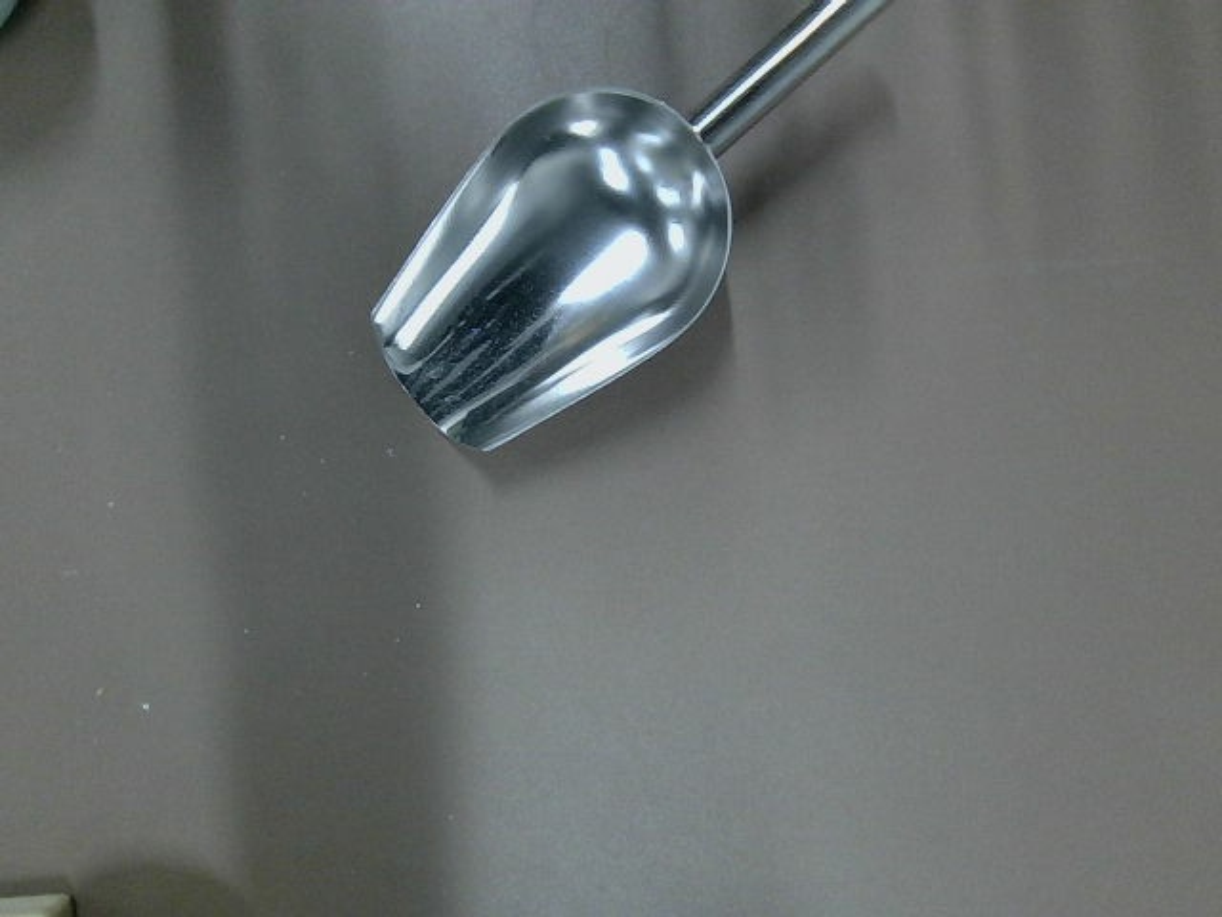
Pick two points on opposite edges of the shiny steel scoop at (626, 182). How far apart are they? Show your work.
Actual span ≈ 8.8 cm
Endpoints: (543, 103), (724, 274)
Span in the image = √((724 - 543)² + (274 - 103)²) = 249 px
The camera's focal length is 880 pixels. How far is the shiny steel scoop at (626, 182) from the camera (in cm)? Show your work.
Distance from the camera = focal length × actual span / span in the image = 880 × 8.8 / 249 = 31.1 cm
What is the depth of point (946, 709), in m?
0.35
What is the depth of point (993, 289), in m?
0.35
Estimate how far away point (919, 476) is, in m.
0.35
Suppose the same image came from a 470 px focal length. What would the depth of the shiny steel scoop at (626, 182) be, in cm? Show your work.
Distance from the camera = focal length × actual span / span in the image = 470 × 8.8 / 249 = 16.6 cm
